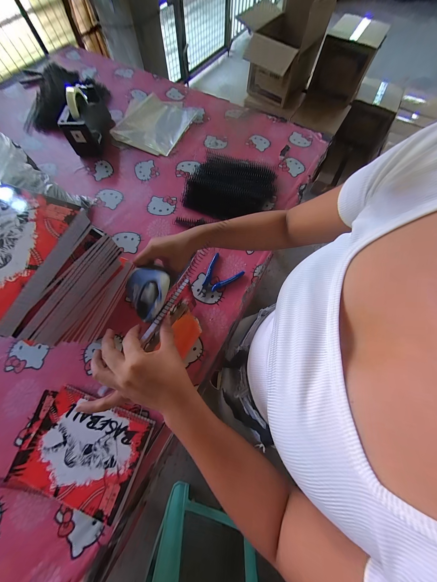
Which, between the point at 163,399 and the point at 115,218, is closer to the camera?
the point at 163,399

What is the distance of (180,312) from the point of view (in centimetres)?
34.2

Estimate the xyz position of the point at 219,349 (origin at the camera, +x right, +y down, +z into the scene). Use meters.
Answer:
(0.002, 0.128, 0.424)

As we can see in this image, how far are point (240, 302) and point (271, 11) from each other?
235.4 cm

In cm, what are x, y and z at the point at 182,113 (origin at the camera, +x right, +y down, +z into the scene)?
(-13.3, -66.1, 71.8)

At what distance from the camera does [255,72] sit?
1377 millimetres

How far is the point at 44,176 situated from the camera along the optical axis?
0.455 metres

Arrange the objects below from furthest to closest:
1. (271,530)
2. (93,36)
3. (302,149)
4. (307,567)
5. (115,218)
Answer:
(93,36)
(302,149)
(115,218)
(271,530)
(307,567)

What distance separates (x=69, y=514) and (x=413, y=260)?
0.598 m

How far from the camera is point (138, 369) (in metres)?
0.225

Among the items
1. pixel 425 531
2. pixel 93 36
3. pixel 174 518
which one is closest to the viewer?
pixel 425 531

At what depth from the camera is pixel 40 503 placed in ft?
1.066

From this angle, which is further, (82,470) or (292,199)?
(292,199)

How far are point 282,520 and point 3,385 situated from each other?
54.1 centimetres

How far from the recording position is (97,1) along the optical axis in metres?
1.245

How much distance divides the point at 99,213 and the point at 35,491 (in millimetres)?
596

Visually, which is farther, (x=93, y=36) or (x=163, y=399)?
(x=93, y=36)

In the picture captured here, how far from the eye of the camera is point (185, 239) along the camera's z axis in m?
0.338

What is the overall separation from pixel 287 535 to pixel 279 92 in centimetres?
214.3

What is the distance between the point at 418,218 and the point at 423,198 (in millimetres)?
15

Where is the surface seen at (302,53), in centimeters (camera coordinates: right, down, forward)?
(52.3, -148.0, 120.0)

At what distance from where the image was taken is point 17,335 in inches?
10.57

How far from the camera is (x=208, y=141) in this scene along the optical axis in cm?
65.5
